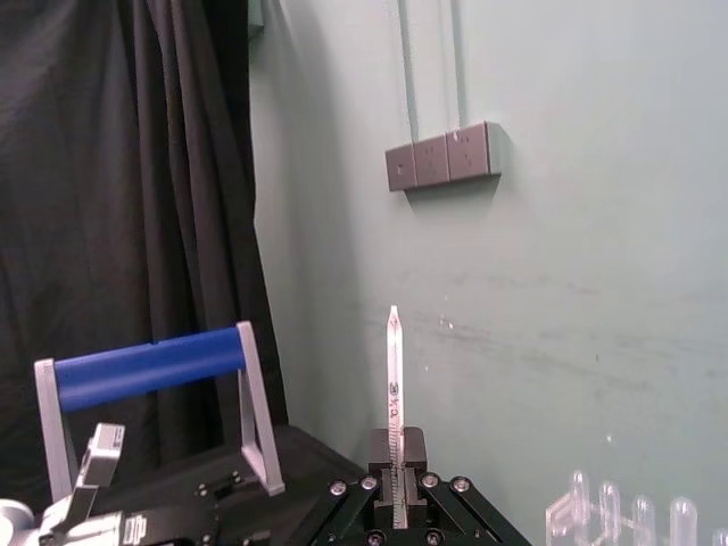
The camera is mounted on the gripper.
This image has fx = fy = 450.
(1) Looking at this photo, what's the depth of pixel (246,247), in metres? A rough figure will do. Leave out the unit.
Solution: 1.06
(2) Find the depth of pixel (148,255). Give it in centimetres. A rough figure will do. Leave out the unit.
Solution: 114
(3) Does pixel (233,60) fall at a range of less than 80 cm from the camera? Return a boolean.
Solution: false
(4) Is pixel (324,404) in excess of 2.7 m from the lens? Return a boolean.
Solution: false
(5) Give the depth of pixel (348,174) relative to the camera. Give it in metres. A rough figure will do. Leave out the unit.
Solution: 1.12
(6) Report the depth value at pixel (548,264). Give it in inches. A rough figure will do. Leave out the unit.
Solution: 29
